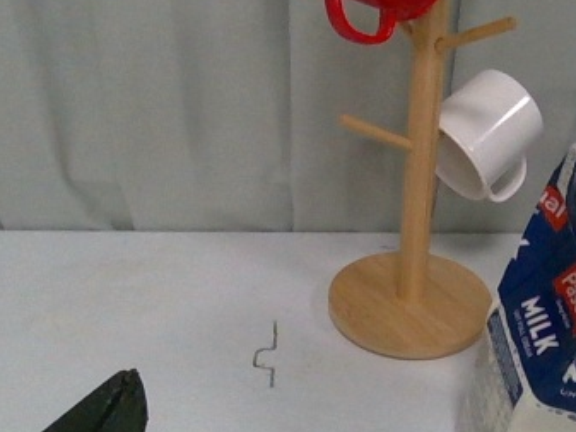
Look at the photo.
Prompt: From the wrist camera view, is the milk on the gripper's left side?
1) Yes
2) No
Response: 2)

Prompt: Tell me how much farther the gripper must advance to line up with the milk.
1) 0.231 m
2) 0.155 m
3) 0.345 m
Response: 2)

